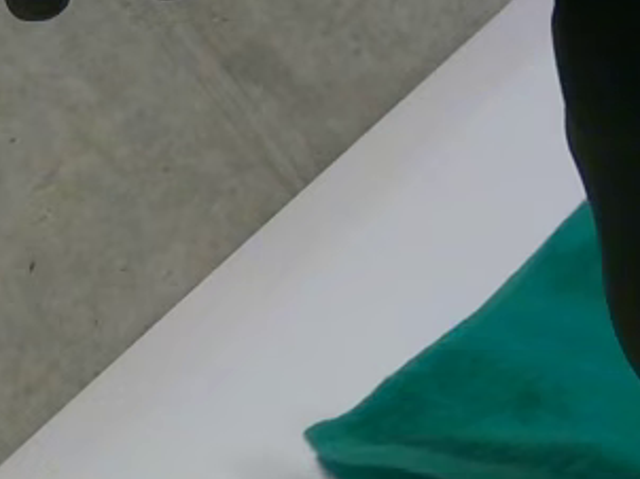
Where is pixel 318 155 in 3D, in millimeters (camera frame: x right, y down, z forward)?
(-3, -69, 710)

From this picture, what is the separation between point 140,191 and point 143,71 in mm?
94

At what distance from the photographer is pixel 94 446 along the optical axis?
51.7 centimetres

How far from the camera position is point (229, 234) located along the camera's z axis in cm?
68.3

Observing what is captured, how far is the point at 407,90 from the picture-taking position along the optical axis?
73.8 centimetres

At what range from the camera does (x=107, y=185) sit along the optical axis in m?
0.64

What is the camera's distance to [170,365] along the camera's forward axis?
21.84 inches

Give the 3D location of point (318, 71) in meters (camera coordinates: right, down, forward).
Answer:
(-0.003, -0.138, 0.707)

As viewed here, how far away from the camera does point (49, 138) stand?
625mm

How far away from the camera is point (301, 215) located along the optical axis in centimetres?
64.4

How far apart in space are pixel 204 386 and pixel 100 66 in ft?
0.94

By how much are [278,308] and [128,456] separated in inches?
5.08

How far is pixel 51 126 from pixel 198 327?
19.6 cm

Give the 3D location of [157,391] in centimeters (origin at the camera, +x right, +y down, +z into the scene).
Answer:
(-10.5, 9.8, 52.7)

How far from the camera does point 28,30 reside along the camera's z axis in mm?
615

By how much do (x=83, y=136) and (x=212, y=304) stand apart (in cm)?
16.7

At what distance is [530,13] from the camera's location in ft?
2.29
